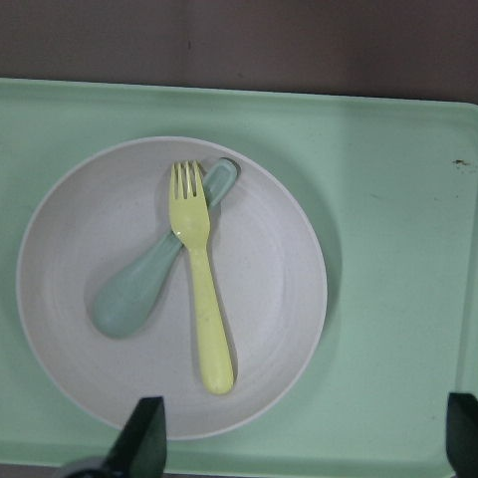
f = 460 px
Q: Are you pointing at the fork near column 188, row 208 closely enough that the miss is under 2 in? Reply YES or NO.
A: NO
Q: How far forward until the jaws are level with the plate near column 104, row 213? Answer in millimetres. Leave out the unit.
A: 155
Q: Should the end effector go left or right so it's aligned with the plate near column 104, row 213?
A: left
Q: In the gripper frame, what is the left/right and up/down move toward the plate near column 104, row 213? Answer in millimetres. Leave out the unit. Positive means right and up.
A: -124, 60
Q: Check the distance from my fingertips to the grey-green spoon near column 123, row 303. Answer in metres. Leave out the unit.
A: 0.192
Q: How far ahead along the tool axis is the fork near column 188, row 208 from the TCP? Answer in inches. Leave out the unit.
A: 5.6
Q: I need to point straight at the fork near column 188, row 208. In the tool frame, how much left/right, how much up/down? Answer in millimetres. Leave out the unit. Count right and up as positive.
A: -65, 64
